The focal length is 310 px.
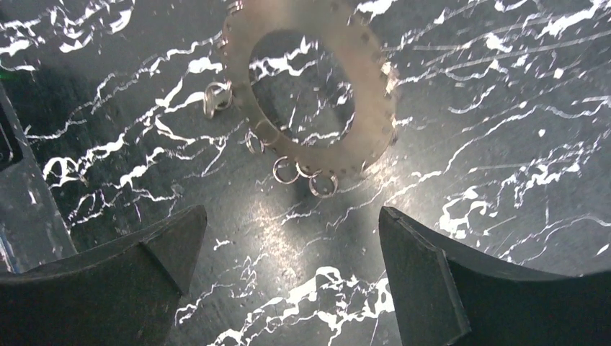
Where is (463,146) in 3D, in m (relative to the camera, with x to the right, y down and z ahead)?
(0.129, -0.024, 0.254)

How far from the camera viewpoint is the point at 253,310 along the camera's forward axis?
272 millimetres

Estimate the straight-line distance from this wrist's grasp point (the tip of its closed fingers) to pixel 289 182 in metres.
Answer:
0.121

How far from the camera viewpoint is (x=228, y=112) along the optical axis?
275mm

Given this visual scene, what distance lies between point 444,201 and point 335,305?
12.6 cm

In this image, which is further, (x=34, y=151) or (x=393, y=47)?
(x=34, y=151)

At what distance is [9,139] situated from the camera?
0.297 meters

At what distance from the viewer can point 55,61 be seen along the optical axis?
0.965ft

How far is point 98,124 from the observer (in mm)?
289

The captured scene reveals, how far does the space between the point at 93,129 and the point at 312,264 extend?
0.237 metres

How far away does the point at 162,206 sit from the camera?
0.282 meters

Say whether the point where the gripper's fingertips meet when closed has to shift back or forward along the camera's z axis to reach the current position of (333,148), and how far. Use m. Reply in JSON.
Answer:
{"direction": "forward", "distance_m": 0.115}

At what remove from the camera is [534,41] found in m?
0.248

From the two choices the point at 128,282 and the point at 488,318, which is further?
the point at 128,282

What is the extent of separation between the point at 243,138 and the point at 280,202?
6.5 cm

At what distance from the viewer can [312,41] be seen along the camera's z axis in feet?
0.878

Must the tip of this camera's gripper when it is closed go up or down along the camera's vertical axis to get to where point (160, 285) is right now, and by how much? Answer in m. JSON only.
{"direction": "down", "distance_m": 0.018}

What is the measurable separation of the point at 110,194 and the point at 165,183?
0.055m

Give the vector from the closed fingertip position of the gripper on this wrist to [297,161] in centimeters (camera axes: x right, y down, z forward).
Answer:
(0.1, -3.0, 11.9)

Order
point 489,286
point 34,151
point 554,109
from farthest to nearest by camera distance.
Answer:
1. point 34,151
2. point 554,109
3. point 489,286

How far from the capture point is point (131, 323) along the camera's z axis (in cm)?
8.4

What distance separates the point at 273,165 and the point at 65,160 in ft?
0.657

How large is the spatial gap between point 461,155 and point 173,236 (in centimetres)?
22.9

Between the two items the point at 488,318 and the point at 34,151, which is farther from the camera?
the point at 34,151

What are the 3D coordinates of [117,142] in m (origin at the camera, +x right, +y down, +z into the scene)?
(-0.175, -0.031, 0.287)

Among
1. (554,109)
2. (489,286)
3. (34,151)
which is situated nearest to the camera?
(489,286)

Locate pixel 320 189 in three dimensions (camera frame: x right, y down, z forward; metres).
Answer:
(0.013, 0.012, 0.266)
